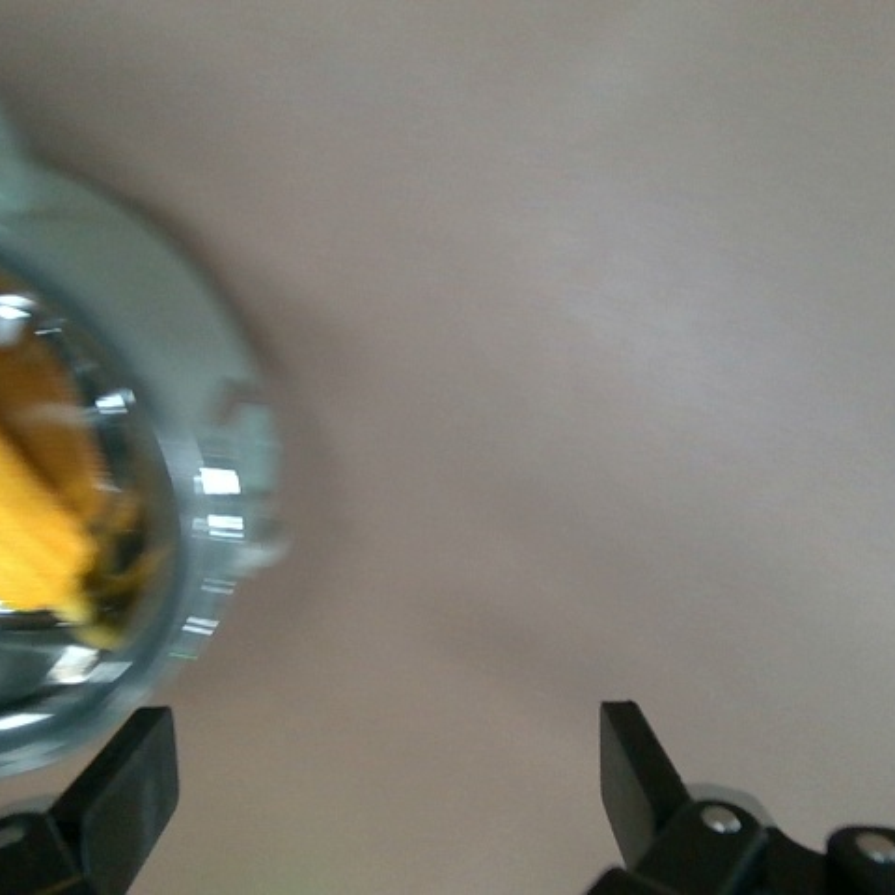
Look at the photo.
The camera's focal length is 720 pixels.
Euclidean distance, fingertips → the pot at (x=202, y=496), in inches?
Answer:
around 5.4 in
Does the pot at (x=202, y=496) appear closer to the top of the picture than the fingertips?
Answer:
yes
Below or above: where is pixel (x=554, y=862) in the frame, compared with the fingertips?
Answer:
below
